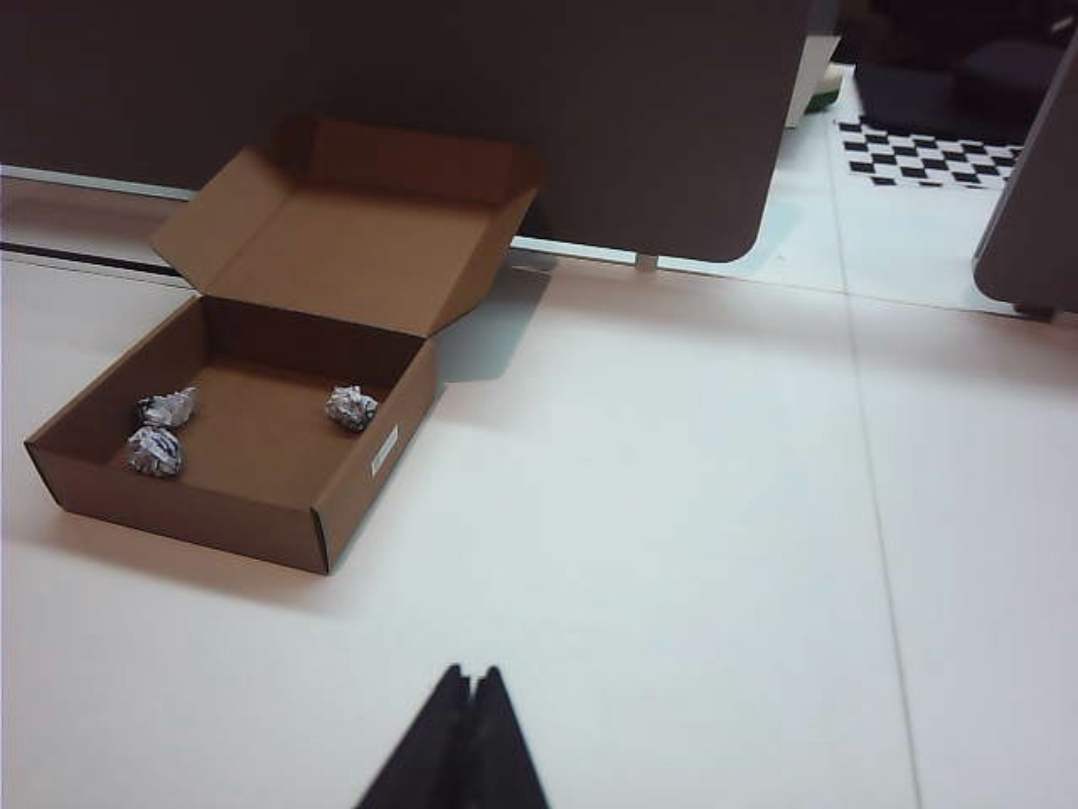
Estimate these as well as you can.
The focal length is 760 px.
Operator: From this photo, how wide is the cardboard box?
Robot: roughly 25.4 cm
